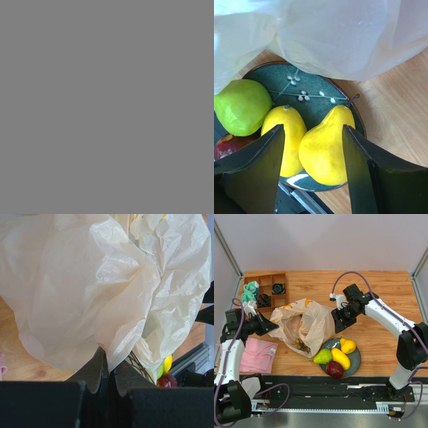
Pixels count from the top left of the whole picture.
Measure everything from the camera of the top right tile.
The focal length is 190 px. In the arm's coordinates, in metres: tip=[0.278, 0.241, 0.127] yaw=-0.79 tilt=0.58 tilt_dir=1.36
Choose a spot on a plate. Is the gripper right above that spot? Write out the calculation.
Plate: at (313, 100)
Spot straight below the gripper: (338, 93)
Error right in the picture ≈ -0.038 m
Error up in the picture ≈ -0.020 m
Picture right, in the arm's axes = (cos(yaw), sin(yaw)) = (cos(-0.79), sin(-0.79)) = (0.704, -0.710)
Picture up, in the arm's axes = (-sin(yaw), cos(yaw)) = (0.710, 0.704)
Move = error right × picture right + error up × picture up = -0.038 × (0.704, -0.710) + (-0.020) × (0.710, 0.704) = (-0.041, 0.013) m
New position = tip + move = (0.278, 0.241) + (-0.041, 0.013) = (0.237, 0.254) m
Distance to move = √((-0.041)² + 0.013²) = 0.043 m
Lined up (within 0.02 m)? 0.043 ≥ 0.02, so no
